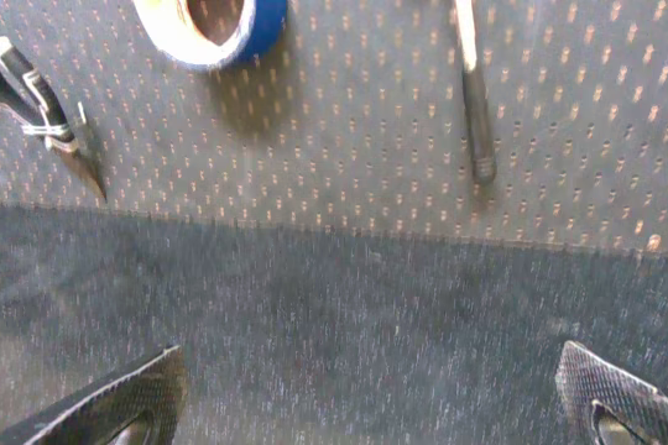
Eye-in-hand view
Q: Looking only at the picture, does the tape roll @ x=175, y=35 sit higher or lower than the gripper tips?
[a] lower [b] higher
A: b
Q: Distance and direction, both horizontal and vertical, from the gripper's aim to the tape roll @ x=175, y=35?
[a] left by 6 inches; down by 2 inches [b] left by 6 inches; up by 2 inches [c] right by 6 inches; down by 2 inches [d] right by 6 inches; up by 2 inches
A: b
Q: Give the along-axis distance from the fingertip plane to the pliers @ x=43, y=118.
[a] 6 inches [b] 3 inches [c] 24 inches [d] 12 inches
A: d
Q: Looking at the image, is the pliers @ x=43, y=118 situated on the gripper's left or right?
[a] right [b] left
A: b
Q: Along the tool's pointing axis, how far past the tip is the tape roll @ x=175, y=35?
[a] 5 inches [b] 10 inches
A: b
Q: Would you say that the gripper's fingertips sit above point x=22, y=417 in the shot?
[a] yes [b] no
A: a
